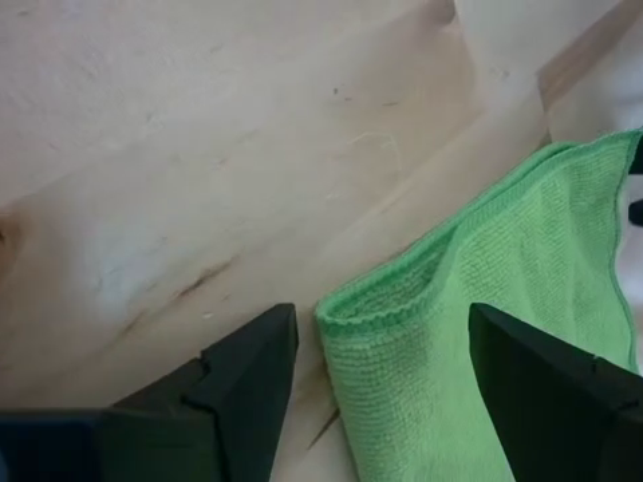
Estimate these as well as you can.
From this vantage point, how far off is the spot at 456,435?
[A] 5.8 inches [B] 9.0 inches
A
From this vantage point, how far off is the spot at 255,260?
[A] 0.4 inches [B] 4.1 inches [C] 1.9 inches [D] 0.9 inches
B
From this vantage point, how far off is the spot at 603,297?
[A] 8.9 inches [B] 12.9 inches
A
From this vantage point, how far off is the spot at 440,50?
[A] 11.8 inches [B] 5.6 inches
B
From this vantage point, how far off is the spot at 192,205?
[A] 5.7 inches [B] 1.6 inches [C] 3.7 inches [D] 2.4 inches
C
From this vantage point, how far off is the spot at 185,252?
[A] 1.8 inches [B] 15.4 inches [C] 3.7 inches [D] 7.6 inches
C
